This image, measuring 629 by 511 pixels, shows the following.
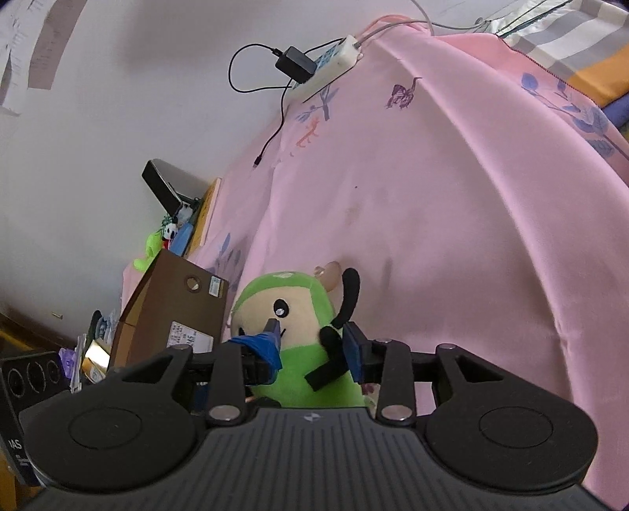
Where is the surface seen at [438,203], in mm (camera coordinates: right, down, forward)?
(86, -37, 188)

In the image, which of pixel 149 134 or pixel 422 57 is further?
pixel 149 134

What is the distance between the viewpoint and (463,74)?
0.699ft

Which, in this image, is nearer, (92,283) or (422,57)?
(422,57)

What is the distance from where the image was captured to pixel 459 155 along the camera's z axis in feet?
0.610

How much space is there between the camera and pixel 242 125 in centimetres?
63.9

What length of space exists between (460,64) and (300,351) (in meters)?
0.299

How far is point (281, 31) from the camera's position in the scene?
1.538ft

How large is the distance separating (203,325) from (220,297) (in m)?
0.052

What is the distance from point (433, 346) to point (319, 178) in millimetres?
240

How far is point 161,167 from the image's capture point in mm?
701

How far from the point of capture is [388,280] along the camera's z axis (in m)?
0.194

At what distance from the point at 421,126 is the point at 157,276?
0.338 meters

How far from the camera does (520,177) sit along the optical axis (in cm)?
14.2

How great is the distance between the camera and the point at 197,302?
356 mm

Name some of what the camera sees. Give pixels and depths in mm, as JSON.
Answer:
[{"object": "brown cardboard box", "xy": [177, 310], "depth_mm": 328}, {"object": "toy", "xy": [291, 314], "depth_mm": 145}]

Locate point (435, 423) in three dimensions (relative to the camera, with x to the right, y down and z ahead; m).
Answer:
(0.026, 0.036, 0.051)

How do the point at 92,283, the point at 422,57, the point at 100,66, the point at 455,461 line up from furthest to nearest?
the point at 92,283
the point at 100,66
the point at 422,57
the point at 455,461
